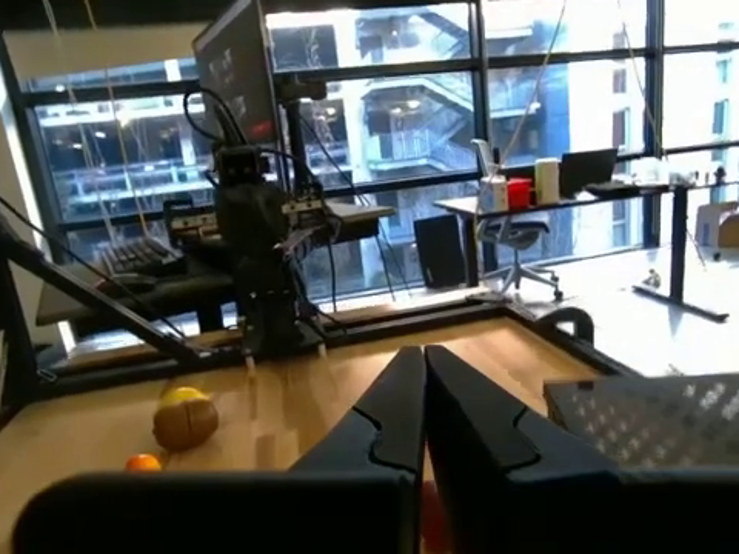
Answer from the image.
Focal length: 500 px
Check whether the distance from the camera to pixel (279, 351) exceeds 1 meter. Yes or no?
No.
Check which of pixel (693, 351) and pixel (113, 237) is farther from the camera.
pixel (113, 237)
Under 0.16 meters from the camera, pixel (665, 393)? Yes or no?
No.
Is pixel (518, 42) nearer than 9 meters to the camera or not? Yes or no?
Yes.
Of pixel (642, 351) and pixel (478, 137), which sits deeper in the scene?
pixel (478, 137)
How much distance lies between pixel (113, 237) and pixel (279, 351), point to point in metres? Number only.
3.26
